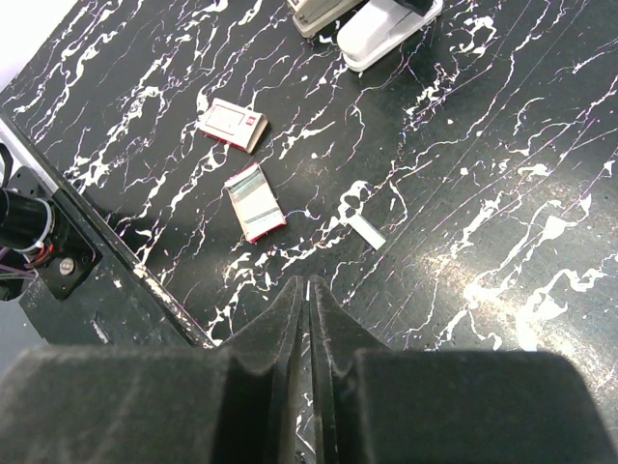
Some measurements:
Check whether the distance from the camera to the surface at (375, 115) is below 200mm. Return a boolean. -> False
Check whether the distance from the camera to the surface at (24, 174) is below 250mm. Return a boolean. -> False
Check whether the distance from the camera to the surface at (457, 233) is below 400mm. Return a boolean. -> True
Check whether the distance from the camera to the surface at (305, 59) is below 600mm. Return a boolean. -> True
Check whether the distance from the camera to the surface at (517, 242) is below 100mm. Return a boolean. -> False
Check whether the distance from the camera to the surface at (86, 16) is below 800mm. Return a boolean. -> True
